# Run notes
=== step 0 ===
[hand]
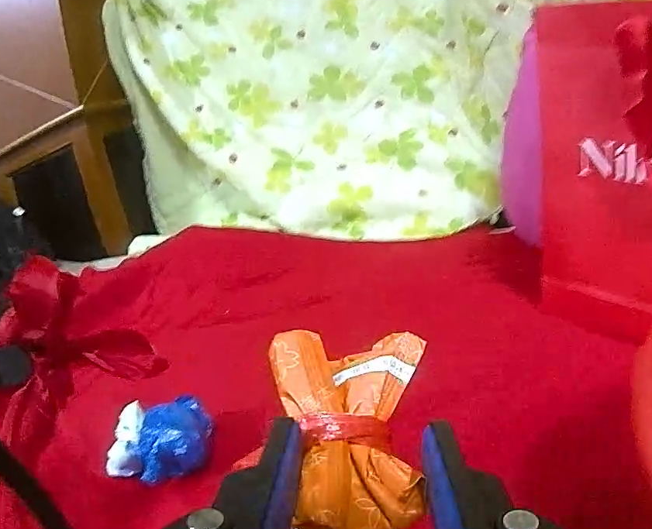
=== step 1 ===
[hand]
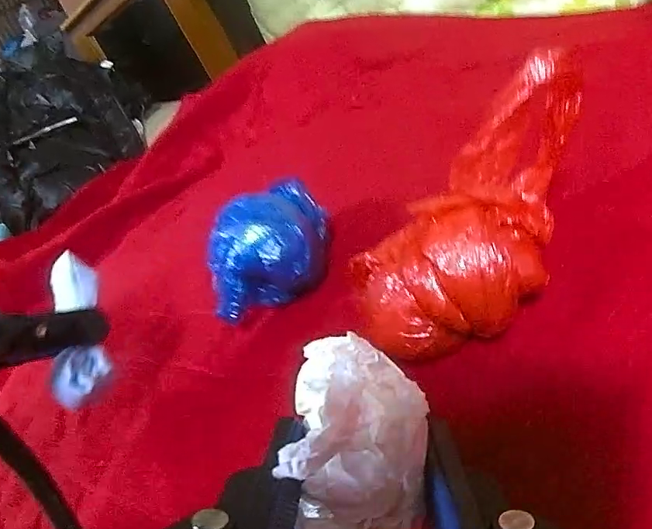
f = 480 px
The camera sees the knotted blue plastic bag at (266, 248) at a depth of 24.1 cm.
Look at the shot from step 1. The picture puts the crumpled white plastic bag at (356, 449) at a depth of 9.5 cm.
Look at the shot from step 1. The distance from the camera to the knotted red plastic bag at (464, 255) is 14.8 cm.
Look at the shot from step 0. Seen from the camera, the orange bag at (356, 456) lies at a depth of 11.7 cm.
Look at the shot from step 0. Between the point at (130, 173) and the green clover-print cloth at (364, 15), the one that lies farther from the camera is the point at (130, 173).
